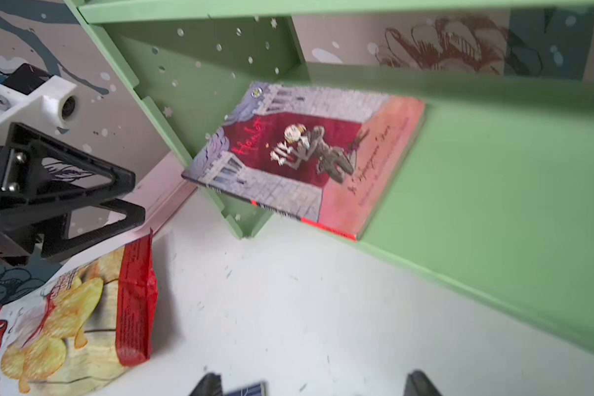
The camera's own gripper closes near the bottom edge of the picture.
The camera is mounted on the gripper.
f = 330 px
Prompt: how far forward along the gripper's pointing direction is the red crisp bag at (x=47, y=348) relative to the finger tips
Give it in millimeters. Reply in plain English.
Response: Along the tool axis, the red crisp bag sits beyond the tool tip by 174 mm.

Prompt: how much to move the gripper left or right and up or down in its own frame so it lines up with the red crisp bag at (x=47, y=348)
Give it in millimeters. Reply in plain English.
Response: The sideways and vertical offset from the gripper's axis to the red crisp bag at (x=47, y=348) is 273 mm left and 191 mm down.

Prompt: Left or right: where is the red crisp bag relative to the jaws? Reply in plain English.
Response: Horizontally, the red crisp bag is offset from the gripper to the left.

